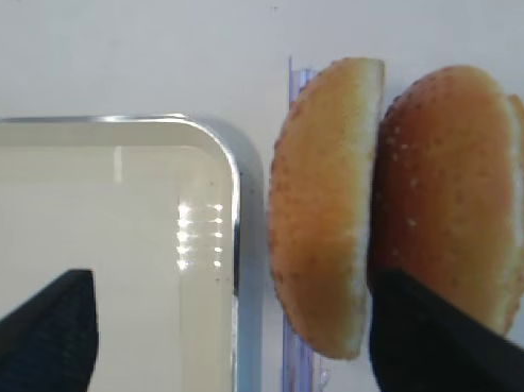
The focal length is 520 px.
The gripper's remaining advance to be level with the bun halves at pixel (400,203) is 3 centimeters.
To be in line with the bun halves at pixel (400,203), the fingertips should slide 5 centimeters to the right.
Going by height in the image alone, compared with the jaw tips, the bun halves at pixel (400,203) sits higher.
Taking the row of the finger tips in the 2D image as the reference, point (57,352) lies below it.
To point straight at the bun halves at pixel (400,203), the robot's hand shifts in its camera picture up.
